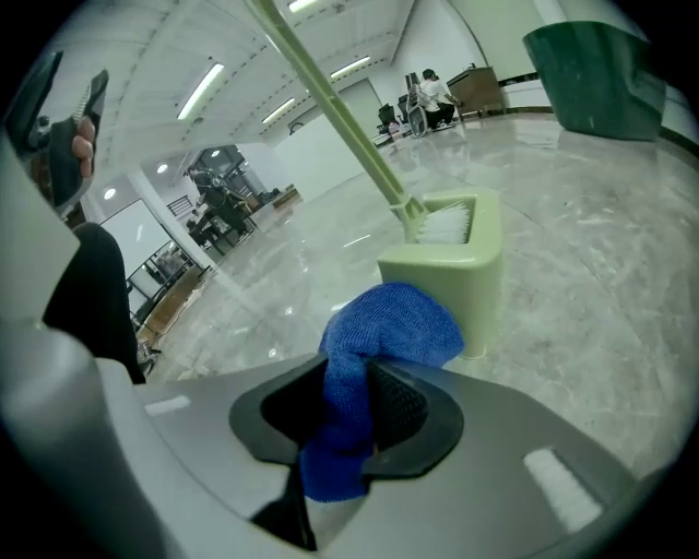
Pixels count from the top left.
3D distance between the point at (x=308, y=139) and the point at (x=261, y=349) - 56.8 in
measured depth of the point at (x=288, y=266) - 19.2 in
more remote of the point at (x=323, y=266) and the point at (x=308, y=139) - the point at (x=308, y=139)
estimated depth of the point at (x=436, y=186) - 15.6 in
